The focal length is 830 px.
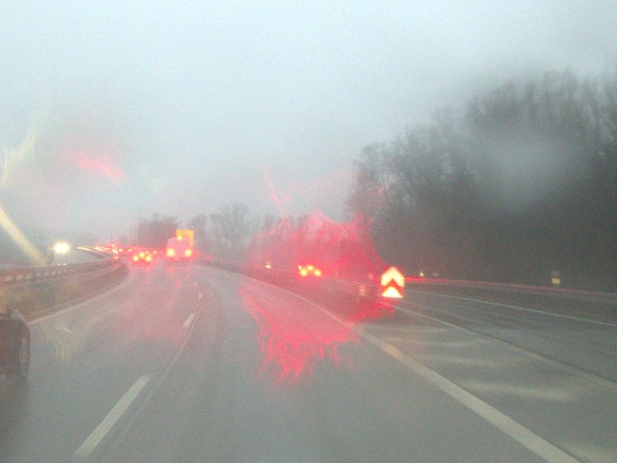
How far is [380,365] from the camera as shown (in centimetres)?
2100

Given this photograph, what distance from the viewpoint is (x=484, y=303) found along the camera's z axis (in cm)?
2073

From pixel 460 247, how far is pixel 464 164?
2010 millimetres

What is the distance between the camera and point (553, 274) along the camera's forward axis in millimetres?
29422

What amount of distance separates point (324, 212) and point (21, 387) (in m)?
12.6

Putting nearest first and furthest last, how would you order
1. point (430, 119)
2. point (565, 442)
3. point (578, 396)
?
point (565, 442)
point (578, 396)
point (430, 119)

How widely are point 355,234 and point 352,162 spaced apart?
1767 millimetres

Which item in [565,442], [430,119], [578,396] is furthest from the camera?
[430,119]

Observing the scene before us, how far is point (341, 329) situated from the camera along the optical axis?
21064mm

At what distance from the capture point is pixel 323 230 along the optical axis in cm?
2124

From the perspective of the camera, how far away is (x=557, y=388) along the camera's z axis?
9.49m

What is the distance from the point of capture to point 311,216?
21.2 m

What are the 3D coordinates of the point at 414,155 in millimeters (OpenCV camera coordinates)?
(2683, -1819, 21120)

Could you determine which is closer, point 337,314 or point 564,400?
point 564,400

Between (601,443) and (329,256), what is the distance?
14.8 m

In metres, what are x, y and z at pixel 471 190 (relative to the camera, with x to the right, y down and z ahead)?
(4.12, -0.97, 21.04)

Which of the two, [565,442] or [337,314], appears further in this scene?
[337,314]

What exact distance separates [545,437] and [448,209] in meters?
14.4

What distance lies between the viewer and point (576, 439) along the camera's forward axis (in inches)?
262

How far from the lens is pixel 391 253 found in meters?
21.2

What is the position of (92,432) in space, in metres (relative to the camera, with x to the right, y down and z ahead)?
(-1.86, 1.65, 7.04)

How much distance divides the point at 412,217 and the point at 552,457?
14.9 m

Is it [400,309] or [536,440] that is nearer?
[536,440]
